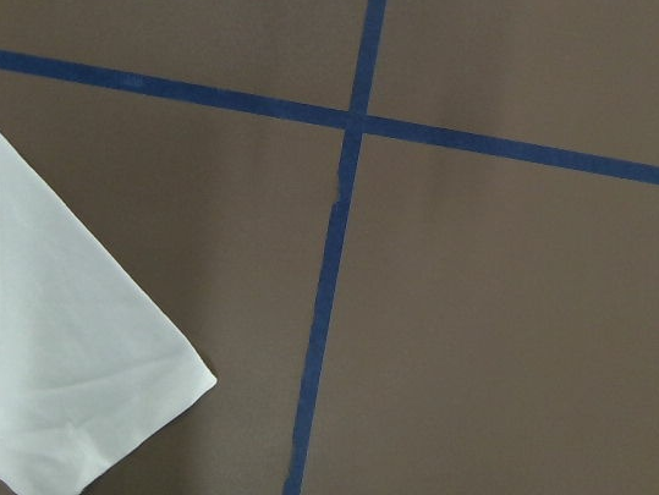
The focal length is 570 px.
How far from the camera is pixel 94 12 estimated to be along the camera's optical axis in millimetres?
289

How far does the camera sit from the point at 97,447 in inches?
12.03

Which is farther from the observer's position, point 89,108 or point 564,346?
point 564,346

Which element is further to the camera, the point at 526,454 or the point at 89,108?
the point at 526,454

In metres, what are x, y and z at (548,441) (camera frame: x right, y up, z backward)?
(0.125, -0.112, -0.330)

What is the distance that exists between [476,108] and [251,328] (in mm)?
172

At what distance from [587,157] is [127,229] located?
0.25 m

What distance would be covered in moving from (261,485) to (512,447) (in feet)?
0.47

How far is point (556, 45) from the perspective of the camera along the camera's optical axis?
311mm

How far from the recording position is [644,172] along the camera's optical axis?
320 mm

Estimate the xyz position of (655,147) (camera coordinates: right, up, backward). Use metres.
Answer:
(0.183, 0.056, -0.321)

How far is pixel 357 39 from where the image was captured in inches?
11.90

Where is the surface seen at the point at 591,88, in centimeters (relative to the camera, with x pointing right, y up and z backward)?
(14.4, 8.8, -31.5)

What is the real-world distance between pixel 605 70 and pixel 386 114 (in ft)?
0.41

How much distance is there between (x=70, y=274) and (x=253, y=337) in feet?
0.34

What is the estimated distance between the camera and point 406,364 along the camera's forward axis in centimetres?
31.9

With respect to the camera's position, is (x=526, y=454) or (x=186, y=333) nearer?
(x=186, y=333)

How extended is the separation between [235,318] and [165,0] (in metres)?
0.17

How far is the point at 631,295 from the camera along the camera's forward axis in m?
0.33

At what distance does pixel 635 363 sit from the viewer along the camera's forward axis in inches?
13.00

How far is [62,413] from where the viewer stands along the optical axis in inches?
11.93
